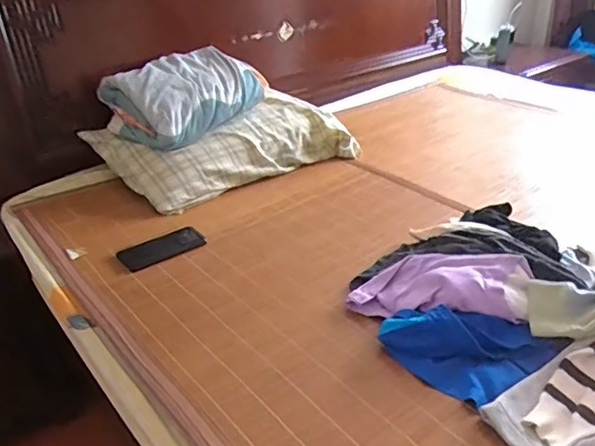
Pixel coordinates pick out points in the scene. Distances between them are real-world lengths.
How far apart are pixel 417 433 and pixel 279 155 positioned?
790 millimetres

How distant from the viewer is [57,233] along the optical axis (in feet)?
3.534

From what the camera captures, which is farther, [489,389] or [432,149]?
[432,149]

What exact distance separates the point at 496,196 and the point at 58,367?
0.984 metres

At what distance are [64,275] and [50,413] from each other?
1.316 feet

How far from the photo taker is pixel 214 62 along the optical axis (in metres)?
1.293

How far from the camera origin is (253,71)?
134.7 centimetres

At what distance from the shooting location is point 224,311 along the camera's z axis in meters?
0.869

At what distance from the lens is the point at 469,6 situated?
2189 millimetres

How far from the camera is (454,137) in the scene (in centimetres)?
152.1

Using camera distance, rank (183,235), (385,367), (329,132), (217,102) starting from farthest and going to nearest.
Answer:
1. (329,132)
2. (217,102)
3. (183,235)
4. (385,367)

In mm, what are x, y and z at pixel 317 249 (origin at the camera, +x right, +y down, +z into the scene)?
(38, 50, 1044)

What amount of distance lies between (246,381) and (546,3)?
7.806 feet

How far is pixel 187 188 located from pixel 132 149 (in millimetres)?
181

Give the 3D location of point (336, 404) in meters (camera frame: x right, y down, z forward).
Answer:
(0.049, 0.232, 0.703)

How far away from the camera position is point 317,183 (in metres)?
1.289

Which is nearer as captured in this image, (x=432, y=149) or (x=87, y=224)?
(x=87, y=224)

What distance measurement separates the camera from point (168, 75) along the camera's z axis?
1232mm

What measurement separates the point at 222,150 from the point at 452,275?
0.608m

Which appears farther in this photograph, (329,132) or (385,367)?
(329,132)

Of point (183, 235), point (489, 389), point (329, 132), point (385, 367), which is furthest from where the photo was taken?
point (329, 132)

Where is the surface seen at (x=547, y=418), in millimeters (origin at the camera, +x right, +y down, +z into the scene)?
(302, 236, 666)

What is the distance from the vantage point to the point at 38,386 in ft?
3.691
